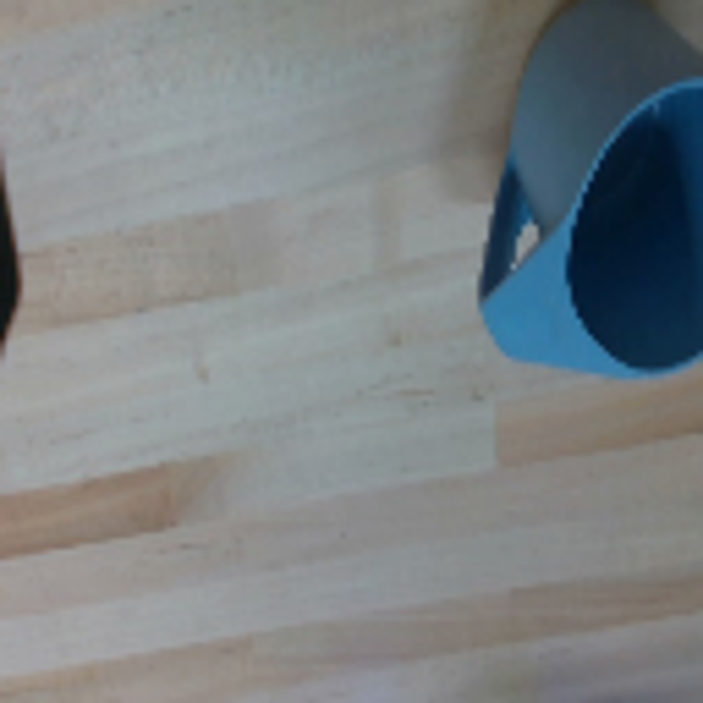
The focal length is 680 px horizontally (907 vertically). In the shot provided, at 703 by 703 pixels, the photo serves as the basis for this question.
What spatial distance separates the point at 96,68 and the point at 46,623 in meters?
0.273

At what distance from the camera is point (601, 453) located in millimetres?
394

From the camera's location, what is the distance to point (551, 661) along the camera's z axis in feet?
1.528

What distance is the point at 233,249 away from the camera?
0.336m

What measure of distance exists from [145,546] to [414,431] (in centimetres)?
17.1

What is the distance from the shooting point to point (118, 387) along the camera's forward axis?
36.6 cm

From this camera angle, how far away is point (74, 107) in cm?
30.4

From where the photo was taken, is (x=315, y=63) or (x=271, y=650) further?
(x=271, y=650)

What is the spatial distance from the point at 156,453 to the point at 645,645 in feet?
1.112

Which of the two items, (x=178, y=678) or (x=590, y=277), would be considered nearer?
(x=590, y=277)

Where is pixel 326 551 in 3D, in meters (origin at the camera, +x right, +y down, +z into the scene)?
(-0.016, 0.094, 0.422)

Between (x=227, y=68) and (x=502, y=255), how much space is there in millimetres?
135

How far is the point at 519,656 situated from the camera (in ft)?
1.518

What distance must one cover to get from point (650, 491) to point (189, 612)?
11.38 inches

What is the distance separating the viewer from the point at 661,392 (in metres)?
0.376

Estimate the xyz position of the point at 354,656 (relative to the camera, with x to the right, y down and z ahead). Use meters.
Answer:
(0.001, 0.154, 0.457)

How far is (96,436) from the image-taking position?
378 mm

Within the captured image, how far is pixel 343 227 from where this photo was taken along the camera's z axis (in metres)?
0.333

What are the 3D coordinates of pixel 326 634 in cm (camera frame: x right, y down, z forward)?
(-1.7, 14.0, 44.8)

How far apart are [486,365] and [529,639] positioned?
0.171m
